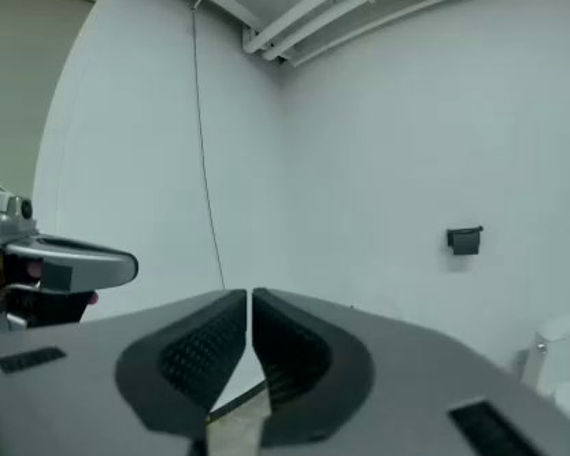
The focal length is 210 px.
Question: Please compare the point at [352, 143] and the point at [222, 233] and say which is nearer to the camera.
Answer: point at [222, 233]

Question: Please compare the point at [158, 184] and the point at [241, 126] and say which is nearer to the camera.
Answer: point at [158, 184]

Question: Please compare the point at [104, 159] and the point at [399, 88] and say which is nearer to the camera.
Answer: point at [104, 159]

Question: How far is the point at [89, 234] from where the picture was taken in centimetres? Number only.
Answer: 57.9

